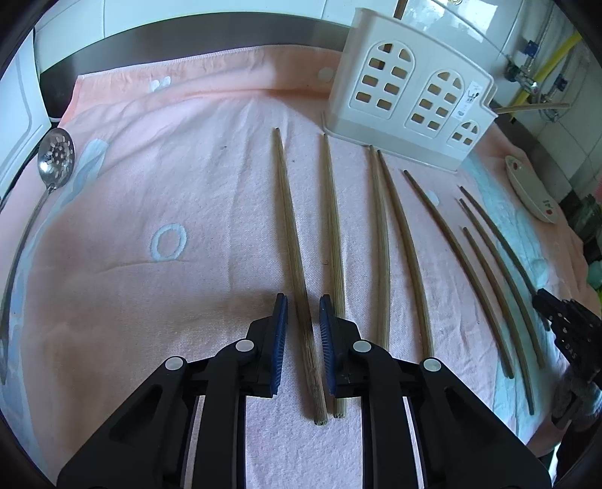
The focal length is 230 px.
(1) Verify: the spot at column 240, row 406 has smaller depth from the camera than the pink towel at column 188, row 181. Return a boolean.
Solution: true
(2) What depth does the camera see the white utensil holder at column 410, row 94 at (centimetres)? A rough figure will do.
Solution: 17 cm
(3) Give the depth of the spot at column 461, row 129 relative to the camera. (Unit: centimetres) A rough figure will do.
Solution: 20 cm
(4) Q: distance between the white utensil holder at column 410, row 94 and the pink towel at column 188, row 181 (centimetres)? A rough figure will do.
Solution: 21 cm
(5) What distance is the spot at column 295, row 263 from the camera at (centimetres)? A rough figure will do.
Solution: 14 cm
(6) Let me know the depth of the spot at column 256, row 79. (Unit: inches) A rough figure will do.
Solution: 9 in
